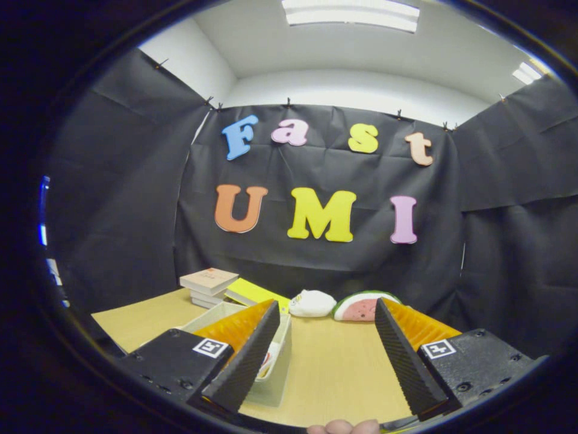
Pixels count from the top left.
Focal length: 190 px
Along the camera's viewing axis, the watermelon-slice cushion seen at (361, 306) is 63.5 centimetres out.
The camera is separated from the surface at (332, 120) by 115.9 centimetres.
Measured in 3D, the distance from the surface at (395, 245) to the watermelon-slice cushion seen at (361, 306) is 50.1 centimetres.
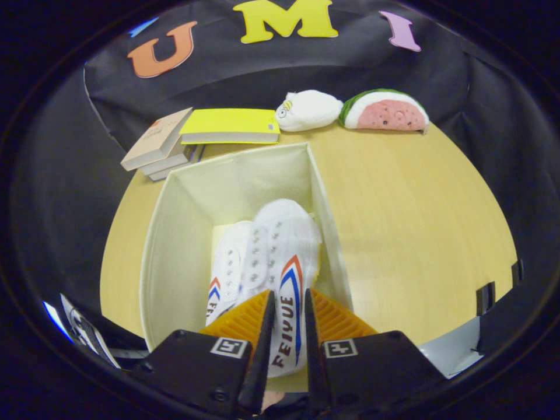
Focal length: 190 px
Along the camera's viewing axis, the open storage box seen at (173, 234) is 22.1 centimetres out.
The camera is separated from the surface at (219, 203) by 29.9 centimetres.
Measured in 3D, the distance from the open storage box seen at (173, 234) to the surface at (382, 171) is 42.8 centimetres.
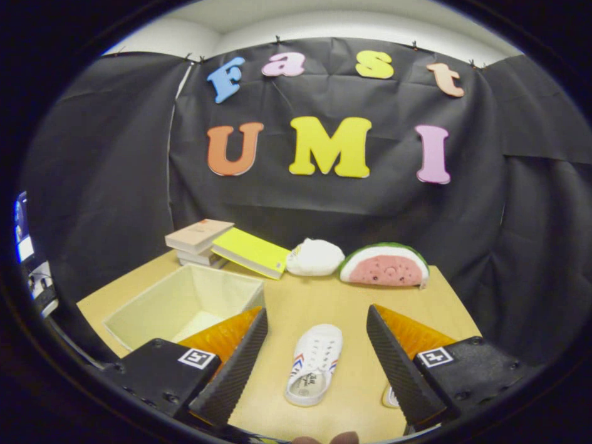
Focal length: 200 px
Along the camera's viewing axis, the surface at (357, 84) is 71.4 centimetres out.
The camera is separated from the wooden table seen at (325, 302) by 49.9 centimetres.
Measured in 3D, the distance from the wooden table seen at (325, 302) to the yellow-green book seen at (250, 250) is 32.4 centimetres.
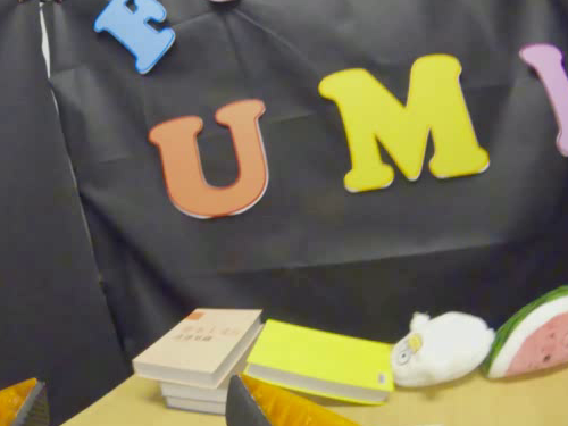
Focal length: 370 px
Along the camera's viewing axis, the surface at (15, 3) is 85.3 centimetres out.
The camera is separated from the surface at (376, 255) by 85.6 centimetres.
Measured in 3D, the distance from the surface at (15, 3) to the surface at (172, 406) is 152.5 centimetres.
